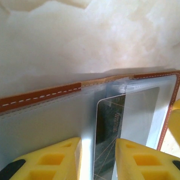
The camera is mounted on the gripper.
In the gripper's frame, the brown leather card holder at (33, 98)'s up/down displacement from the approach line is 0.04 m up.
From the hand's current position, the brown leather card holder at (33, 98) is to the left.
Right now, the dark thin plastic card at (105, 139) is 0.01 m from the gripper tips.
